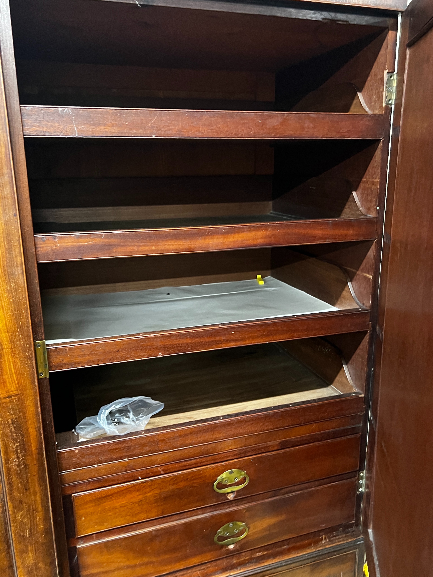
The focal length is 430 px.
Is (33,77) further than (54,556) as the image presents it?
Yes

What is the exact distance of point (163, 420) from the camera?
113 cm

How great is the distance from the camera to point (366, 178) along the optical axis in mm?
1080

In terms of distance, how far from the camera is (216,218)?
1.47m

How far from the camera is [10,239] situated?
779mm

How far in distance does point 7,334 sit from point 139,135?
46 centimetres

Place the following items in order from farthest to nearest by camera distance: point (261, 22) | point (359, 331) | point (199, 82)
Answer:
point (199, 82)
point (359, 331)
point (261, 22)

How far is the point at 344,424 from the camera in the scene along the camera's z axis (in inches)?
46.8

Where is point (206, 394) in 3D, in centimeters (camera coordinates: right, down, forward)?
(-3, 31, 128)

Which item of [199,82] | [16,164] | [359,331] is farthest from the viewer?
[199,82]

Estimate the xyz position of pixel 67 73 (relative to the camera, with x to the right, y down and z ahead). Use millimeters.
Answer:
(-449, -649, 1297)

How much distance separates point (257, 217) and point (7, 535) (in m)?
1.15

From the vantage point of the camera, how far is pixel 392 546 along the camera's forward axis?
102 cm

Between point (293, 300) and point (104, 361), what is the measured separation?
2.02 ft

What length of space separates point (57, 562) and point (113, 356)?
1.63 ft

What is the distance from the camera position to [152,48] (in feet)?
3.75

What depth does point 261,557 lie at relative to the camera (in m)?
1.19

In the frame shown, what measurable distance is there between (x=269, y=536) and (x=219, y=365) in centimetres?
53

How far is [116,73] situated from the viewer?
4.39 ft

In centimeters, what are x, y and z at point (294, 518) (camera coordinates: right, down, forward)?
(22, 64, 120)

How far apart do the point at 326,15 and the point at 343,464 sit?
1125mm

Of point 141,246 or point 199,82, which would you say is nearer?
point 141,246
